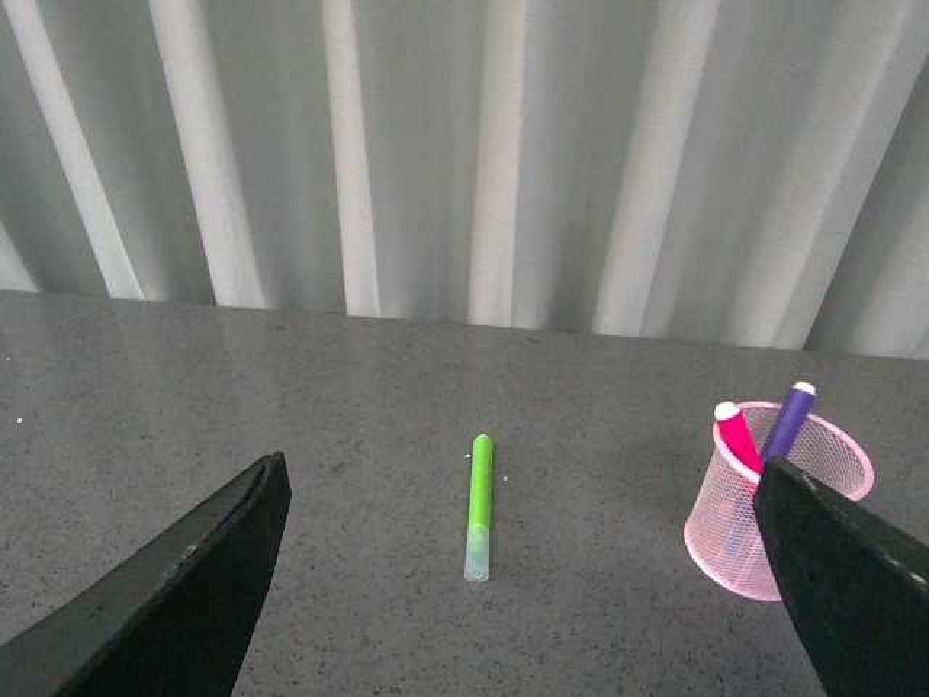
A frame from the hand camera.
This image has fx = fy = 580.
Robot, is the purple pen near (801, 395) under 0.37 meters from your finger tips?
A) Yes B) No
A

Q: lateral offset of the pink pen near (730, 420) from the end effector's fingertips.
A) right by 0.164 meters B) left by 0.164 meters
A

gripper pushed 0.4 meters where it points... still short of the pink pen near (730, 420)?
A) No B) Yes
A

